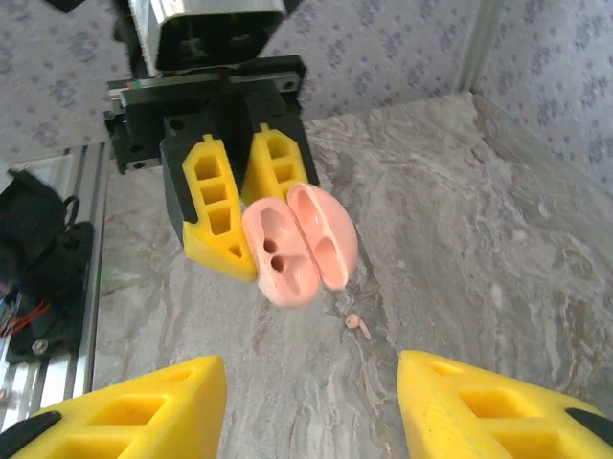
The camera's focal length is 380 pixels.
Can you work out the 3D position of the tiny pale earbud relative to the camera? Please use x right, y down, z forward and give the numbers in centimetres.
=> (5.1, 10.1, 40.7)
